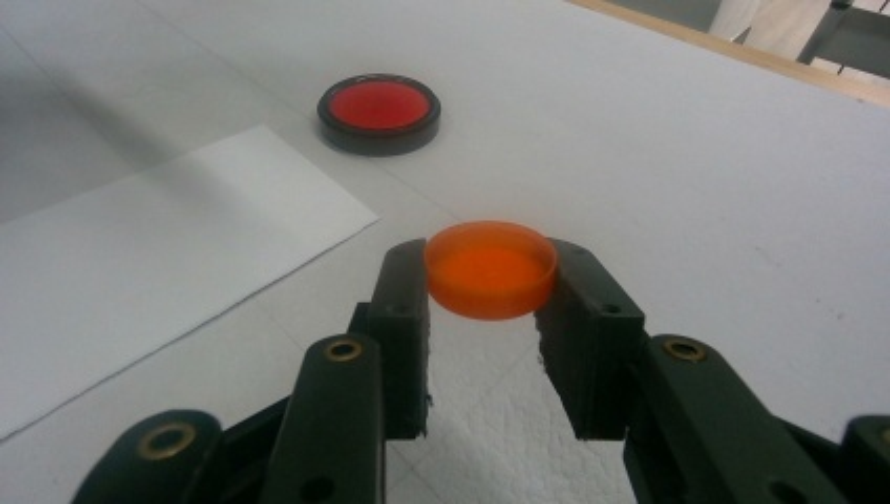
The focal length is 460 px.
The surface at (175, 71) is 0.0 centimetres above the table.
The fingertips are 5.8 centimetres off the table.
